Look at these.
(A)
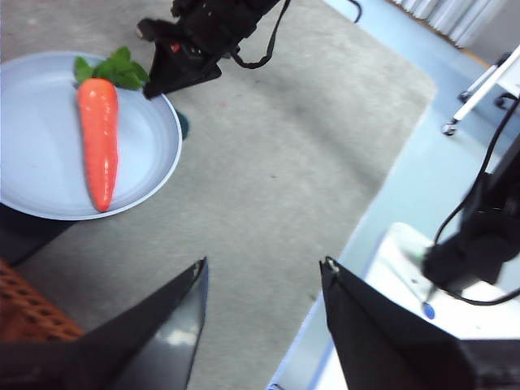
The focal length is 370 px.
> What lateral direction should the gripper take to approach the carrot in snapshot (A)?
left
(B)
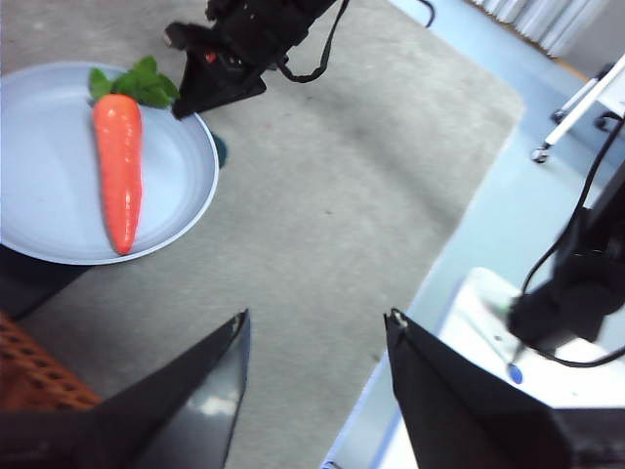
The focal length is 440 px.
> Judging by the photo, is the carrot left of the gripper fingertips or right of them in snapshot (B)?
left
